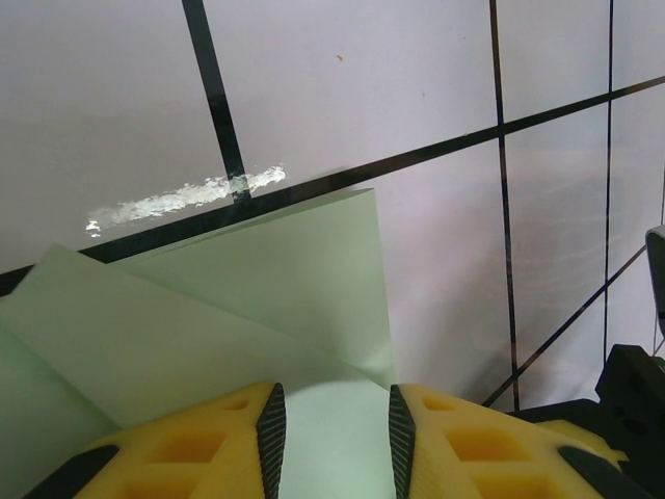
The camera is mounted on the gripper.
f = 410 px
How far is the spot at pixel (x=46, y=159) located from the spot at pixel (x=101, y=63), in meters?
I get 0.018 meters.

distance camera the spot at pixel (x=101, y=63)
Report lengths in meters.
Close to 0.065 meters.

Distance of the spot at pixel (x=147, y=212) from the lens, in meters?
Roughly 0.073 meters.

Of the spot at pixel (x=46, y=159) and the spot at pixel (x=341, y=277), is the latter farther from the camera? Answer yes or no.
Yes.

Say whether the spot at pixel (x=639, y=362) sits closer to the lens than the spot at pixel (x=377, y=27) does. Answer yes or no.
No.

Where along the depth axis is the spot at pixel (x=148, y=44), counting from the camera, in meters?
About 0.069 meters from the camera.

